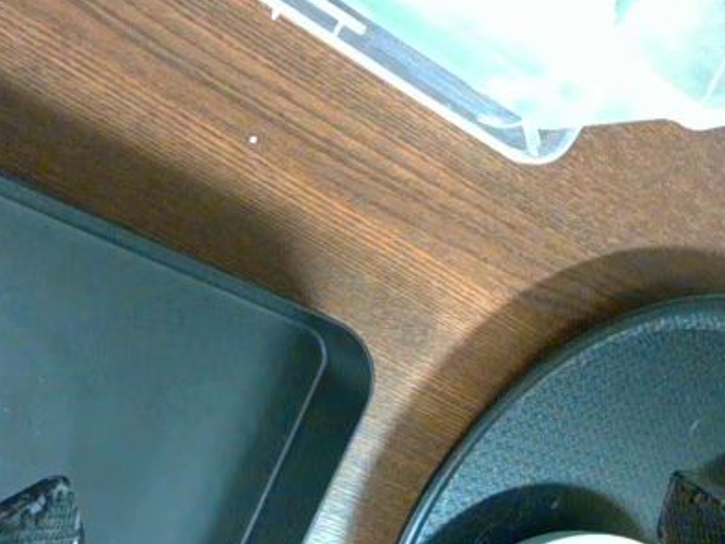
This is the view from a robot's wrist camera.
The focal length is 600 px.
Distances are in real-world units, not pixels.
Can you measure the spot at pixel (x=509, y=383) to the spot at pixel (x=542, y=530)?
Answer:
82 millimeters
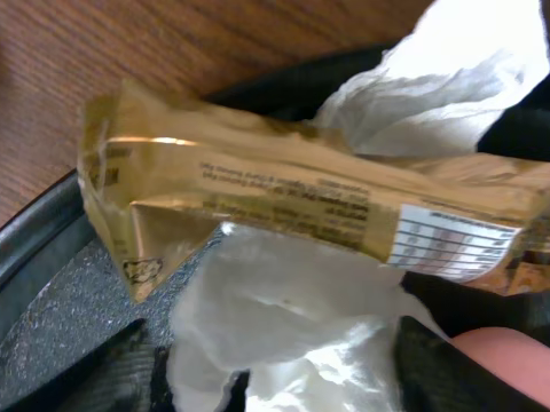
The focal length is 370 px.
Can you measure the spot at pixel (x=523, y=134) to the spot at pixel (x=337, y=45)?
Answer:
64 millimeters
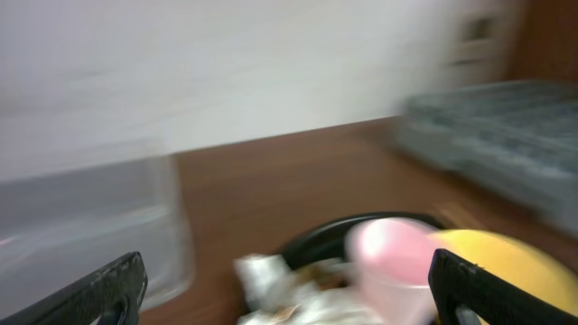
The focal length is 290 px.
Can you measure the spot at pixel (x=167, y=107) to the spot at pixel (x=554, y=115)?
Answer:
788 millimeters
